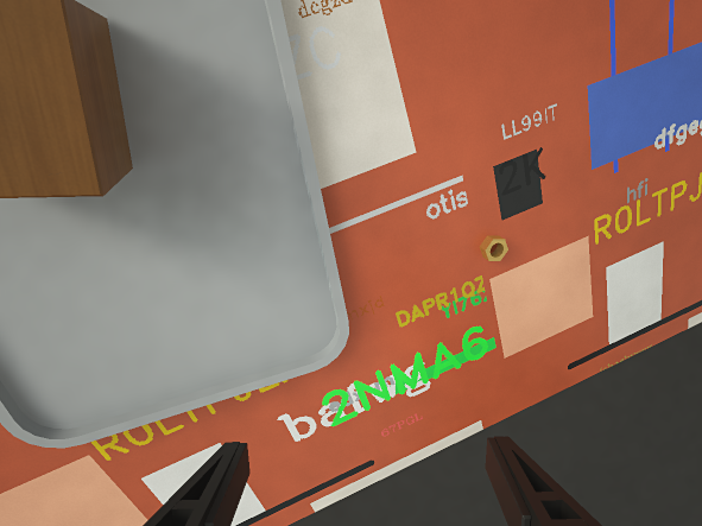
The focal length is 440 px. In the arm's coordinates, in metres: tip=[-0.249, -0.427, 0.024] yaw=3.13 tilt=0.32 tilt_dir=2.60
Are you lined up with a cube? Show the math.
Cube: at (56, 102)
Where the gripper would land: (307, 300)
Gap right in the picture ≈ -0.072 m
Gap up in the picture ≈ 0.097 m
Picture right, in the arm's axes = (cos(yaw), sin(yaw)) = (cos(3.13), sin(3.13)) = (-1.000, 0.012)
Picture up, in the arm's axes = (-sin(yaw), cos(yaw)) = (-0.012, -1.000)
Move = gap right × picture right + gap up × picture up = -0.072 × (-1.000, 0.012) + 0.097 × (-0.012, -1.000) = (0.071, -0.098) m
Goal = tip + move = (-0.249, -0.427) + (0.071, -0.098) = (-0.178, -0.525) m
Distance to move = √(0.071² + (-0.098)²) = 0.121 m
Lined up (within 0.02 m)? 0.121 ≥ 0.02, so no
